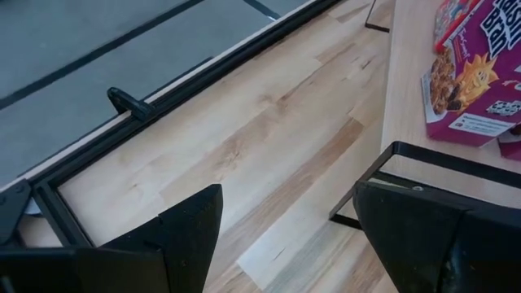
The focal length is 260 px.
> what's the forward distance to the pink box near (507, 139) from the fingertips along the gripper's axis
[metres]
0.107 m
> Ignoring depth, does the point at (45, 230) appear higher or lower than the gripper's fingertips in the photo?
lower
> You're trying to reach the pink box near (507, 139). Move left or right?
right
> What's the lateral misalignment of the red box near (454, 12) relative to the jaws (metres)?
right: 0.179 m
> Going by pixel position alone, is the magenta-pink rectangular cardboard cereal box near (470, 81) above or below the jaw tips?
above
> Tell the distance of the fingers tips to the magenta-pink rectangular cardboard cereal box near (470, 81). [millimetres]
168 mm
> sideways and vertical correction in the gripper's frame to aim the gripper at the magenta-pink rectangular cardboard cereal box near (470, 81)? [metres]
right: 0.135 m, then up: 0.037 m
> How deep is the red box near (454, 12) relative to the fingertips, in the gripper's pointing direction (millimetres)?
193 mm
